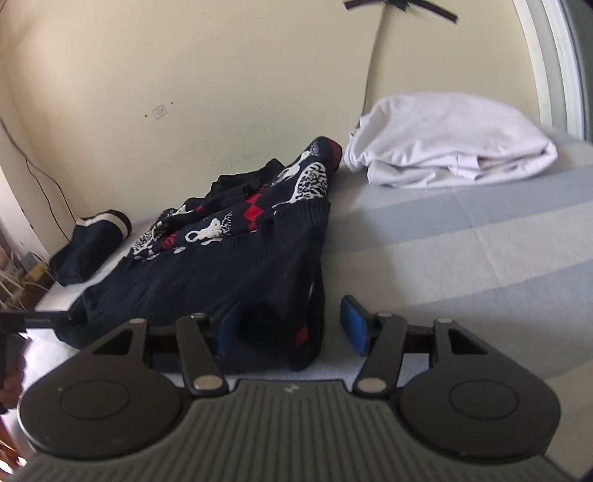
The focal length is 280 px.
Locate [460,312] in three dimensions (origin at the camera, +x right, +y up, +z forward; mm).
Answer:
(82, -33, 118)

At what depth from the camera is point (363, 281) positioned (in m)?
0.167

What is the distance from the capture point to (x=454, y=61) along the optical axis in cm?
32.6

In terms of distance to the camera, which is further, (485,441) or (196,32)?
(196,32)

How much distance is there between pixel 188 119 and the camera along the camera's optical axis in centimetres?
48.6

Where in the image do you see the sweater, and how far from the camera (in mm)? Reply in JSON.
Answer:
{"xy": [230, 267], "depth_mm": 204}

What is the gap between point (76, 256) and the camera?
1.540ft

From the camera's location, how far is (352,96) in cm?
41.0

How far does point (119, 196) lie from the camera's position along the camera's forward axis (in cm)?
63.5

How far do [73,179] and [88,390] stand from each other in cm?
91.1

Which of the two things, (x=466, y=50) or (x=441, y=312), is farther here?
(x=466, y=50)

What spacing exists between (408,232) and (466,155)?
0.341ft

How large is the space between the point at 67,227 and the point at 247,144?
0.761m

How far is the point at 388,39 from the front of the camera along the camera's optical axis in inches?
13.25

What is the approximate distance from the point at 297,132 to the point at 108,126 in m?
0.475

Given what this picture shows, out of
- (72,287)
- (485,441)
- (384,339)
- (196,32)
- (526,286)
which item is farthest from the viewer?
(72,287)

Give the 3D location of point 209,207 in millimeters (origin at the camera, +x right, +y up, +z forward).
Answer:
(-108, 50, 333)

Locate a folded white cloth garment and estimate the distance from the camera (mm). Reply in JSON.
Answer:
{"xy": [449, 141], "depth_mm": 226}

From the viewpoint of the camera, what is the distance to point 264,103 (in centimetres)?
44.7
